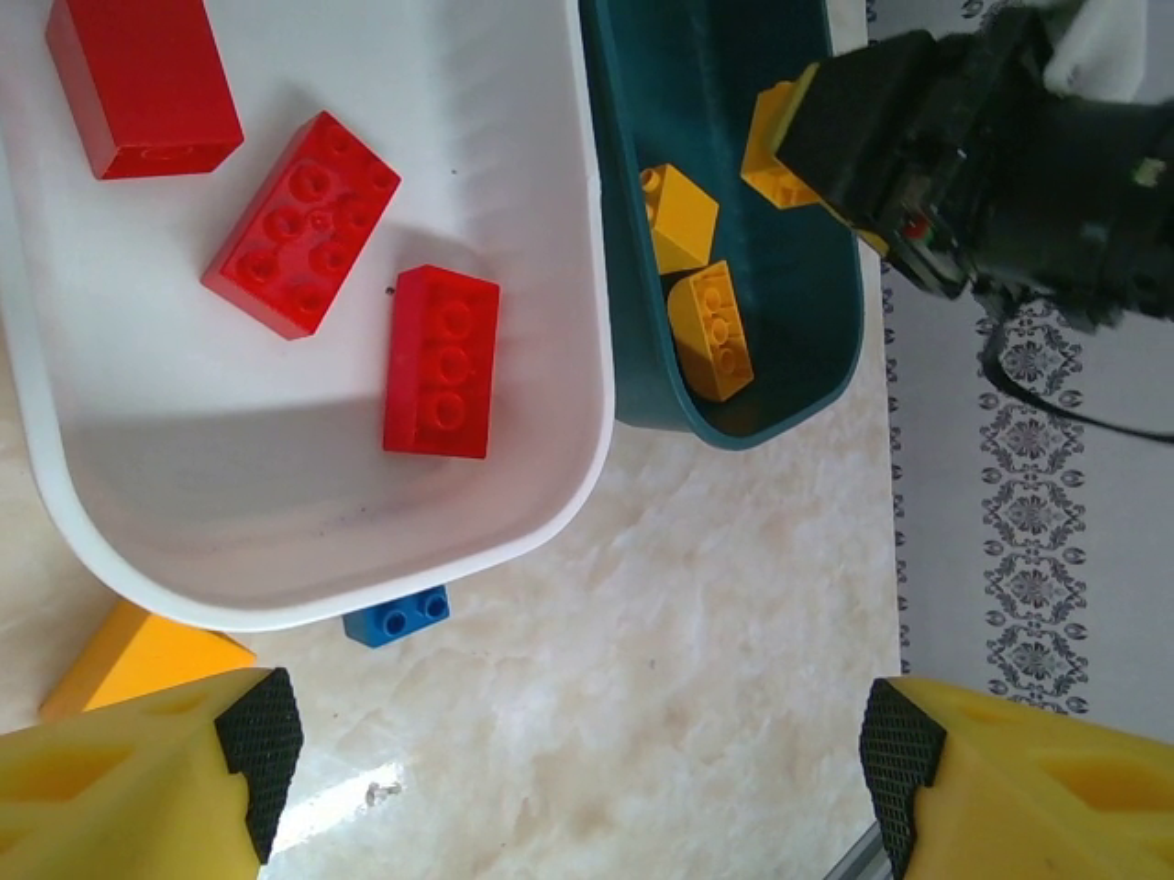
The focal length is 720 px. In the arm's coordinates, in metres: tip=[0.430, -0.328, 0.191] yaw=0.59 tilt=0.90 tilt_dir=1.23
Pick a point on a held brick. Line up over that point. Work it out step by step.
Held brick: pixel (765, 136)
Where the gripper would land: (259, 599)
Offset right in the image ≈ 0.186 m
Offset up in the image ≈ 0.166 m
Image right, in the arm's axes = (cos(yaw), sin(yaw)) = (cos(0.59), sin(0.59)) = (0.831, 0.556)
Image up, in the arm's axes = (-sin(yaw), cos(yaw)) = (-0.556, 0.831)
Move = offset right × image right + offset up × image up = 0.186 × (0.831, 0.556) + 0.166 × (-0.556, 0.831) = (0.062, 0.241) m
Target = tip + move = (0.430, -0.328) + (0.062, 0.241) = (0.492, -0.087) m
Length of the move = √(0.062² + 0.241²) = 0.249 m
Lined up already (within 0.02 m)? 0.249 ≥ 0.02, so no
